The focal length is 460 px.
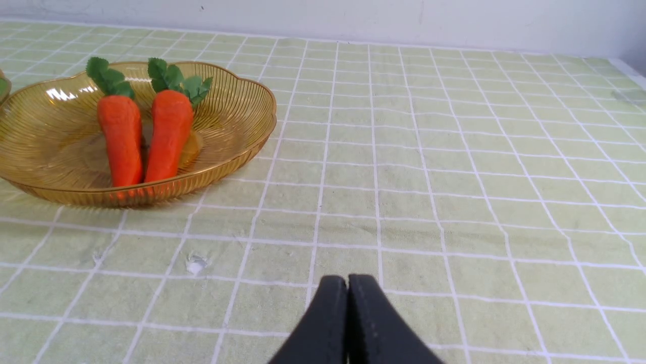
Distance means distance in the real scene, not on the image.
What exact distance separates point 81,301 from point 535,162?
408 millimetres

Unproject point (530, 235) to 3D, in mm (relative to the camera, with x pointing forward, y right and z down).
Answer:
(364, 157, 36)

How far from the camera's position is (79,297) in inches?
11.49

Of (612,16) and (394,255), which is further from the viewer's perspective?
(612,16)

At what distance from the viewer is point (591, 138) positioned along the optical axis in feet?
1.650

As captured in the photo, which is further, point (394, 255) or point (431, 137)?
point (431, 137)

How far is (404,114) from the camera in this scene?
0.532m

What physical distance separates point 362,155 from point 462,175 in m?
0.097

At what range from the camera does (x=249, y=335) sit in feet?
0.898

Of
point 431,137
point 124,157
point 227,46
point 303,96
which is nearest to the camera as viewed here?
point 124,157

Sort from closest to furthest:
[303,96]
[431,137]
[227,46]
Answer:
[431,137]
[303,96]
[227,46]

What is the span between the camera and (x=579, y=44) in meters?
0.724

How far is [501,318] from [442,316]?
38 millimetres

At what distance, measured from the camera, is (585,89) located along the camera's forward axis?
2.018 feet

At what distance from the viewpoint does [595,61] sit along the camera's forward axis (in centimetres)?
70.5

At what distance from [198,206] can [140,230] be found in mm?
48

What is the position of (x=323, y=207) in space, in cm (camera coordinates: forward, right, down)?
(37.9, -0.8, 1.4)

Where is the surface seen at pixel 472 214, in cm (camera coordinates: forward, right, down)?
(38.3, 11.6, 2.0)

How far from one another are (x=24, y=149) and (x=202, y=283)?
22.7 centimetres

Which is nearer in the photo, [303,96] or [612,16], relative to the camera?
[303,96]

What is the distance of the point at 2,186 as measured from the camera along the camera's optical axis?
0.377 meters

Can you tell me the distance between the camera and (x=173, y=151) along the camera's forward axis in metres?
0.395

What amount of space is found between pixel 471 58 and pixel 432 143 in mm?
284
